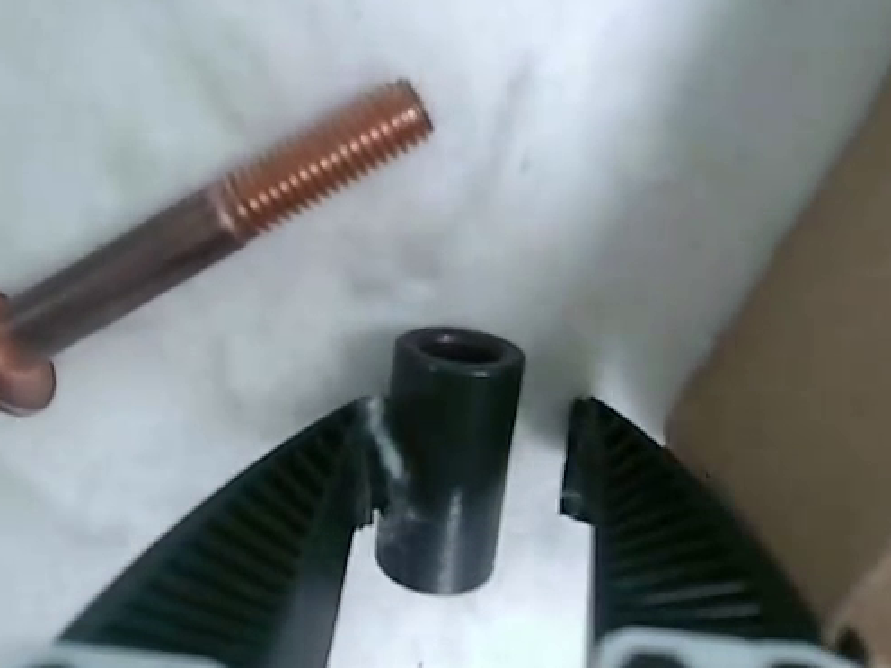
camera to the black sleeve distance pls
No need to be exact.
12cm.
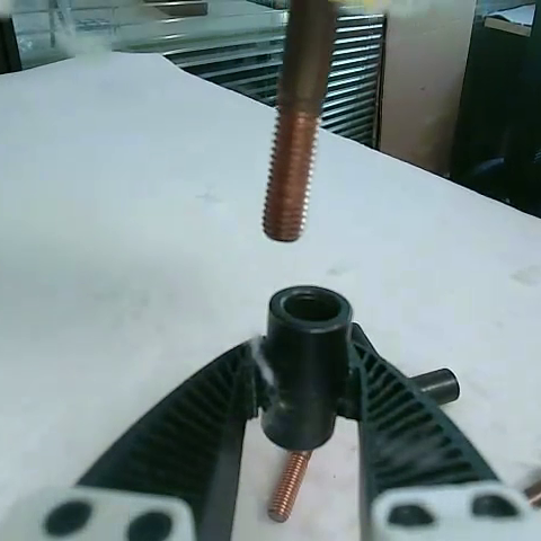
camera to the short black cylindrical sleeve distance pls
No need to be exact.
11cm.
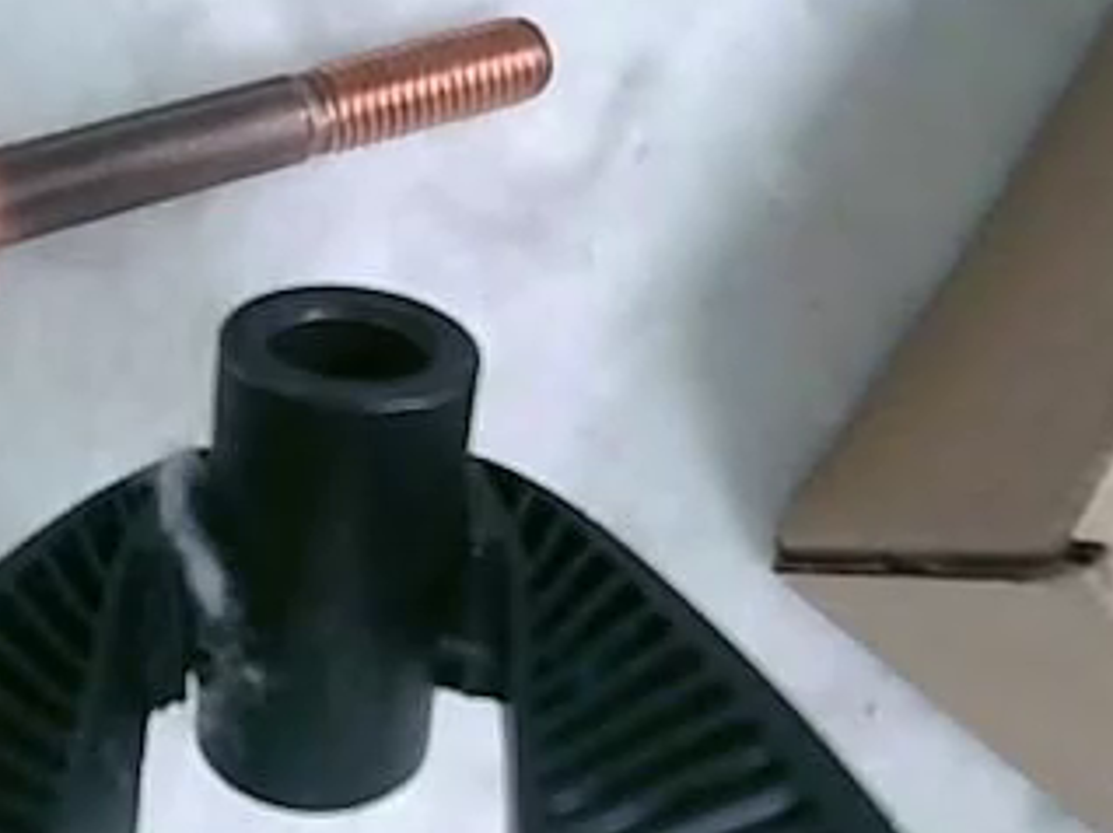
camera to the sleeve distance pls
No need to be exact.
11cm.
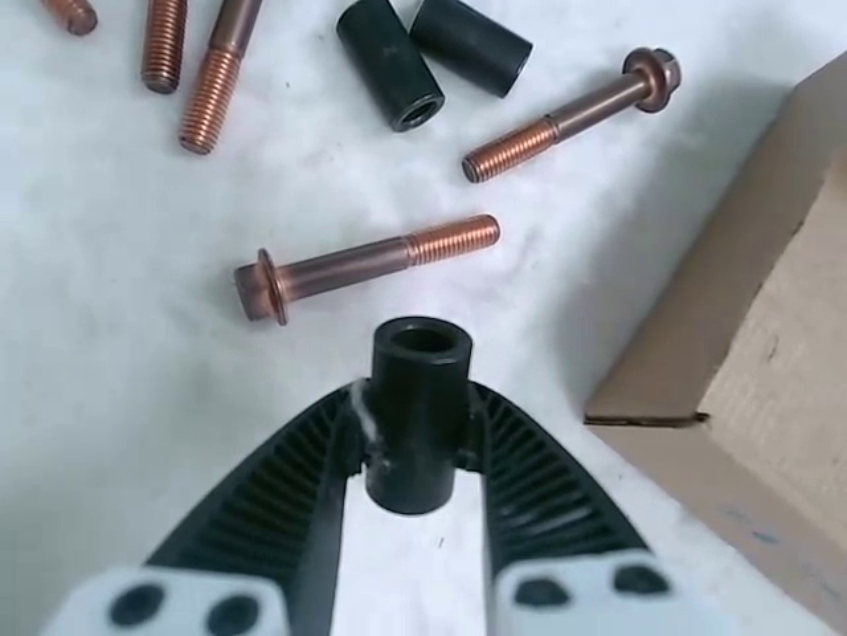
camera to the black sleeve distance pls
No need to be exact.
11cm.
